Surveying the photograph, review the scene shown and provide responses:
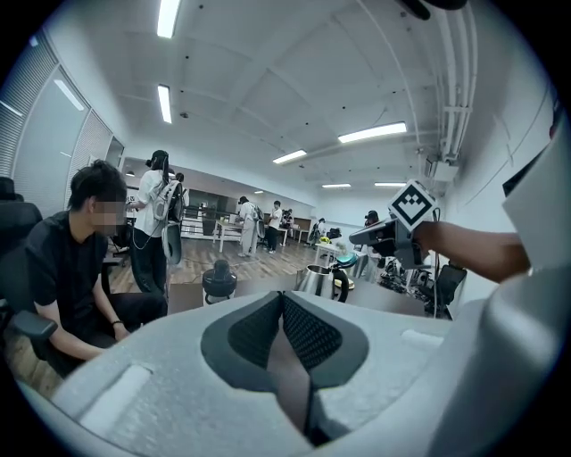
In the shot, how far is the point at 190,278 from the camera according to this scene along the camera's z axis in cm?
175.1

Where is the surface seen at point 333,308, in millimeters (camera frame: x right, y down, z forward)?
(32, 52, 77)

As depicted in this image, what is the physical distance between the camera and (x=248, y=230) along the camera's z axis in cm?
322.4

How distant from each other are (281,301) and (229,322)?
0.05 metres

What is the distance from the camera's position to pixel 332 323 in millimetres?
61

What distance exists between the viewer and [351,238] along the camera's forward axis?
0.957 feet

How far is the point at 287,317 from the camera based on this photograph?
9.7cm

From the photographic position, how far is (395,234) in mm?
208

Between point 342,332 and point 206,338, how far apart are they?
0.06 metres

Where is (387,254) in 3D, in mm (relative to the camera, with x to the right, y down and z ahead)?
(224, 58, 249)

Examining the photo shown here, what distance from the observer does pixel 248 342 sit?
0.07 m

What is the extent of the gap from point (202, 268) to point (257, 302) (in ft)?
8.57

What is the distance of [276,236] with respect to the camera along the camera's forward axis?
4.40 metres

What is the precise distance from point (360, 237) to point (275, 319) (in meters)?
0.25

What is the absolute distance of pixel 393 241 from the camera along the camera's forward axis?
8.80 inches

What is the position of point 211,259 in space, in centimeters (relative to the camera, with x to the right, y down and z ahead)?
(-154.5, 66.6, 264.0)
